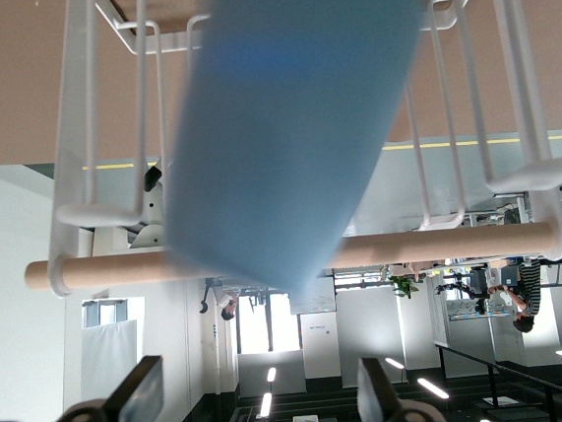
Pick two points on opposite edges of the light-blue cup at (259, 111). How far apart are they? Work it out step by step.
Actual span ≈ 6.9 cm
Opposite edges: (188, 90), (380, 147)
Apparent span = sqrt((380 - 188)^2 + (147 - 90)^2) = 200 px
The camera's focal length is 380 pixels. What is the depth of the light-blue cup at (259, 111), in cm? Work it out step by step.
Depth = focal length * actual span / apparent span = 380 * 6.9 / 200 = 13.1 cm
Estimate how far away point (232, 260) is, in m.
0.138
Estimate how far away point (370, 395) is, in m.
0.126
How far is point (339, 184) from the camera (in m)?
0.138
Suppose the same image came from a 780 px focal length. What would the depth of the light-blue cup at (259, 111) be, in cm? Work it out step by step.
Depth = focal length * actual span / apparent span = 780 * 6.9 / 200 = 26.9 cm
